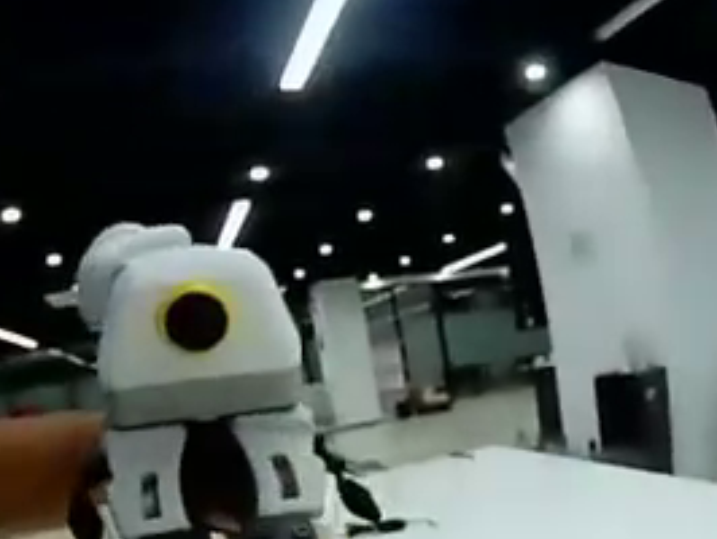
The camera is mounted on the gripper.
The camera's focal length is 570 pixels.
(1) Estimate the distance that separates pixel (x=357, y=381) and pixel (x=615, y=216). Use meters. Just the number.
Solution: 3.12
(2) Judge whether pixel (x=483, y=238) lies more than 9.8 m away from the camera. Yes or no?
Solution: no
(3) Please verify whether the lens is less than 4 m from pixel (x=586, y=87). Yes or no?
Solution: yes
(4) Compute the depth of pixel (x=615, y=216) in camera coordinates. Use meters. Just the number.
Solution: 2.90
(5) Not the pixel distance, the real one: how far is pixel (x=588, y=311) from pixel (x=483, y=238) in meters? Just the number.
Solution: 2.30
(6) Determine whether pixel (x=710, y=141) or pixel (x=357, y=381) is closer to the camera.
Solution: pixel (x=710, y=141)
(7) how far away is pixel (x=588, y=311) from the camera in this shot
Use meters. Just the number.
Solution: 3.12
